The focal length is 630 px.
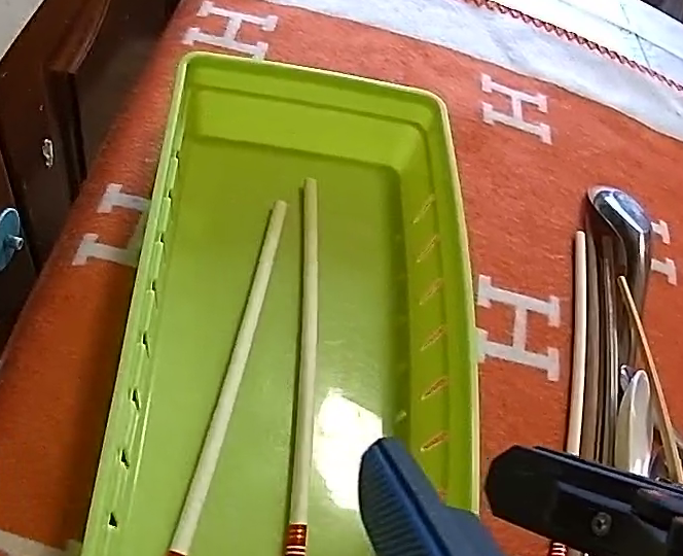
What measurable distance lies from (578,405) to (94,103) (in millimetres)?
363

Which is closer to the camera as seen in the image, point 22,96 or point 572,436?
point 572,436

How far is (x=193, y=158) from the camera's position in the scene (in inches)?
11.04

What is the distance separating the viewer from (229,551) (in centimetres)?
20.1

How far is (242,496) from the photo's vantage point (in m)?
0.212

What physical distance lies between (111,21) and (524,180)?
0.301 m

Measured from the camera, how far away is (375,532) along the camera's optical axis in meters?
0.108

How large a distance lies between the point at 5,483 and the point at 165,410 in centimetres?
6.4

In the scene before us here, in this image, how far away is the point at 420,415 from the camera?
235mm

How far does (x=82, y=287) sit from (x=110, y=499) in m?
0.099

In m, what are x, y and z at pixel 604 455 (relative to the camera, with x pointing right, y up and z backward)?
(0.121, -0.075, -0.257)

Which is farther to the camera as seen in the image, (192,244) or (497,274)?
(497,274)

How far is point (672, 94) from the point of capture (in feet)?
1.448

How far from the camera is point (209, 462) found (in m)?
0.212

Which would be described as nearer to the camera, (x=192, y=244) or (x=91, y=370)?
(x=91, y=370)

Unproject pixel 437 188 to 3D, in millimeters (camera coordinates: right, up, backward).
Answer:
(42, 37, -264)

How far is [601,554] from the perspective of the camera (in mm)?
124

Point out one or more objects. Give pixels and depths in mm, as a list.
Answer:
- green tray (454,244): 242 mm
